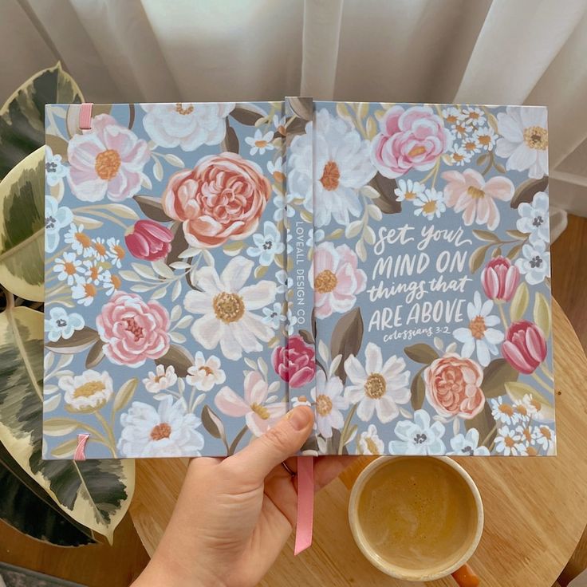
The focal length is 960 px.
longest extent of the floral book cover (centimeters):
29
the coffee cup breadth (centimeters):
9
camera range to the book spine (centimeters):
56
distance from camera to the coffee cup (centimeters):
65
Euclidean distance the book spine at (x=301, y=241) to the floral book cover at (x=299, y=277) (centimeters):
2
